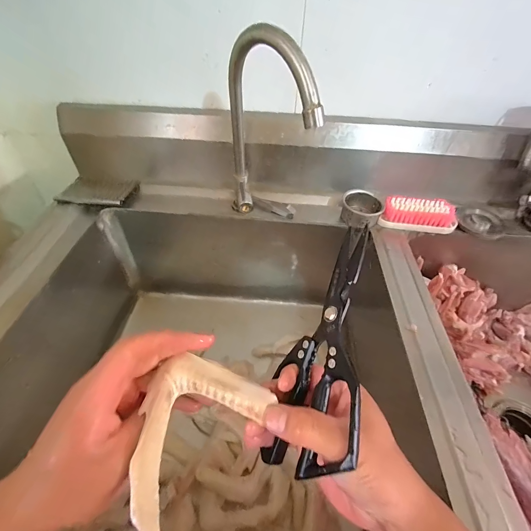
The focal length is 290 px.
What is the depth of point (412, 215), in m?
0.52
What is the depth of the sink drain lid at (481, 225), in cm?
54.4
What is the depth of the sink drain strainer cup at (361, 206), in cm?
54.4
